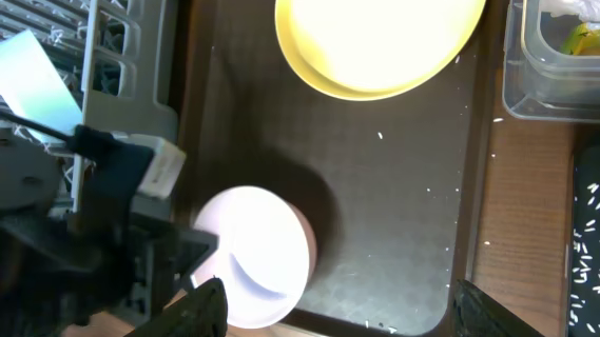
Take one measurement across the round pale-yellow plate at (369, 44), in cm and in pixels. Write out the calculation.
Actual size ≈ 15.9 cm
Edges: (282, 48), (461, 48)
Size in the image = 461 - 282 = 179 px
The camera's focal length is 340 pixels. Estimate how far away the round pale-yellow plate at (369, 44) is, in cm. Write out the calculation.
Distance from the camera = focal length × actual size / size in the image = 340 × 15.9 / 179 = 30.2 cm
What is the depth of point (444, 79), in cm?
28.6
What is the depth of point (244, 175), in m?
0.35
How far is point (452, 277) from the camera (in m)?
0.28
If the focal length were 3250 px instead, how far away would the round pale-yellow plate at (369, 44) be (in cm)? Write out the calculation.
Distance from the camera = focal length × actual size / size in the image = 3250 × 15.9 / 179 = 288.7 cm
